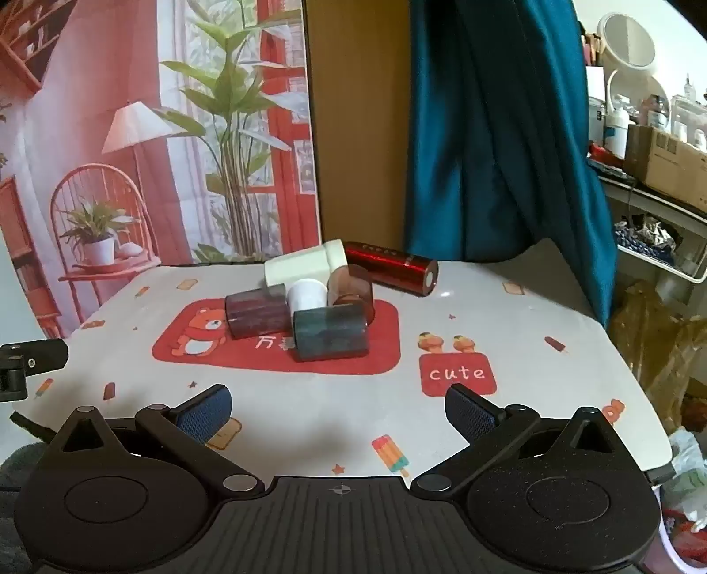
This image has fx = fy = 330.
**Need depth of pixel (x=283, y=222) from the camera. Tell me briefly.**
Close to 0.845 m.

**For this image, determine the depth of pixel (x=270, y=422). Tell me briefly.**
Its depth is about 0.338 m.

**Now find how far pixel (x=283, y=222) is from pixel (x=76, y=345). Tell me briefly.**
0.588 m or so.

**What's the distance to pixel (x=558, y=365) from the camera position? Tell me briefly.**
Depth: 0.367 m.

